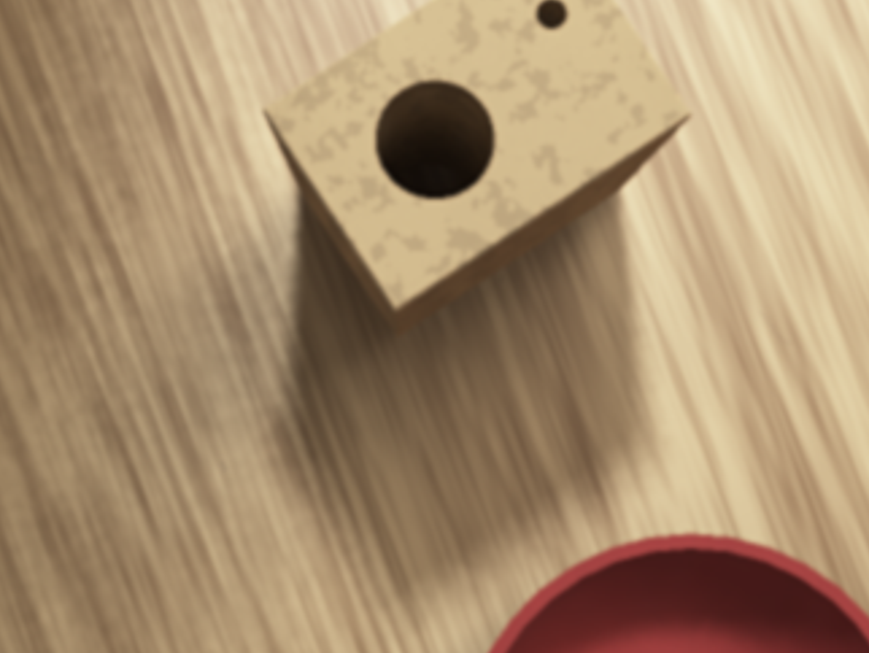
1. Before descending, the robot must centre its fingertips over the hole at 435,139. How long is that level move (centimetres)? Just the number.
9.8
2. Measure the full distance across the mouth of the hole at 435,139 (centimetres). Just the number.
2.0
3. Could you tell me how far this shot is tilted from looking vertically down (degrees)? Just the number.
5
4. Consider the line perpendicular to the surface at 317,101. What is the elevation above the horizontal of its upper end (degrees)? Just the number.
90
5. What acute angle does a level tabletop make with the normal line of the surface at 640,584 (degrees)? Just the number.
43
